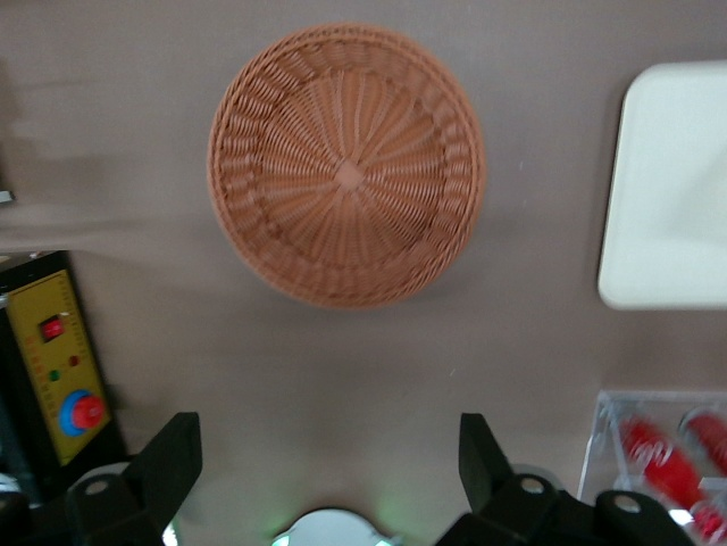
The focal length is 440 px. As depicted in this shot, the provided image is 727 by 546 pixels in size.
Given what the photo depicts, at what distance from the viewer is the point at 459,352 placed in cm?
58.2

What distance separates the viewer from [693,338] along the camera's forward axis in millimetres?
553

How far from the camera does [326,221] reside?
526 millimetres

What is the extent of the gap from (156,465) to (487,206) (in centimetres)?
46.8

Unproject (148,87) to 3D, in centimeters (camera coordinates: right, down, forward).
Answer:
(-25.0, -22.0, 50.2)

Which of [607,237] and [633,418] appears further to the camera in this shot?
[633,418]

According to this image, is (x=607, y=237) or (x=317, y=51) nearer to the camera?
(x=317, y=51)

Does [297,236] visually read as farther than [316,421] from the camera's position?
No

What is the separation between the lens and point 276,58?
43.6 cm

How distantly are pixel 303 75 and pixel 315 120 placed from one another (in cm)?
4.7

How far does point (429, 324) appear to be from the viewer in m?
0.572

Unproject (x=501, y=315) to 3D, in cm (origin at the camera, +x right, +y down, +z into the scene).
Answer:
(17.2, 4.7, 56.1)

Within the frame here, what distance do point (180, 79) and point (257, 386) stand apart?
1.319 feet

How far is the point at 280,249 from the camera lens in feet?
1.726

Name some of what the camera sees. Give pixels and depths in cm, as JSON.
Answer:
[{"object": "red button", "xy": [88, 413], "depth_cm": 58.4}, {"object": "tray", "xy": [670, 193], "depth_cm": 49.5}, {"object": "basket", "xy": [347, 165], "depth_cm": 50.4}]

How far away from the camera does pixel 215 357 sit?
2.007 ft

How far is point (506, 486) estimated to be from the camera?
10.6 centimetres

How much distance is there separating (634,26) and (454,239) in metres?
0.281
